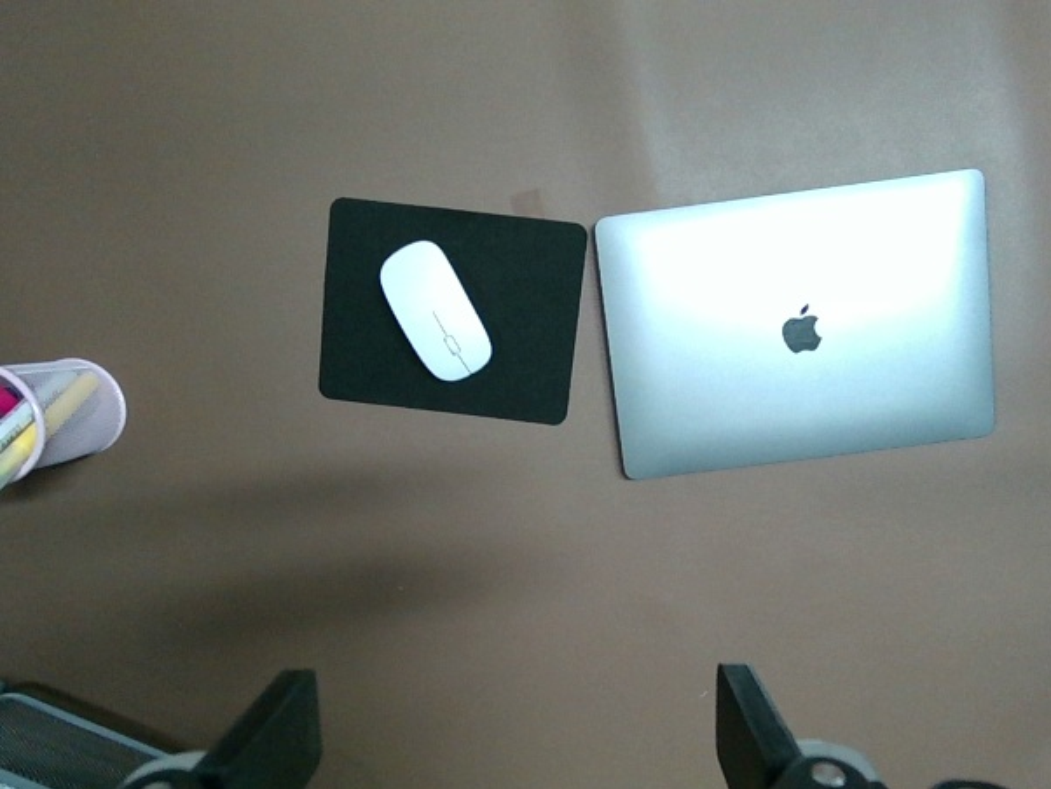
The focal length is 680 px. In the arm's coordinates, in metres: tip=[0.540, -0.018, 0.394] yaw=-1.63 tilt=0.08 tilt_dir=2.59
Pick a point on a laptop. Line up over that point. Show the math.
Laptop: pixel (800, 323)
Where the gripper would land: (569, 426)
Gap right in the picture ≈ 0.185 m
Gap up in the picture ≈ 0.081 m
Picture right, in the arm's axes = (cos(yaw), sin(yaw)) = (cos(-1.63), sin(-1.63)) = (-0.059, -0.998)
Picture up, in the arm's axes = (-sin(yaw), cos(yaw)) = (0.998, -0.059)
Move = gap right · picture right + gap up · picture up = 0.185 · (-0.059, -0.998) + 0.081 · (0.998, -0.059) = (0.070, -0.189) m
Target = tip + move = (0.540, -0.018) + (0.070, -0.189) = (0.610, -0.207) m
Distance to move = √(0.070² + (-0.189)²) = 0.202 m
Lined up already (within 0.02 m)? 0.202 ≥ 0.02, so no
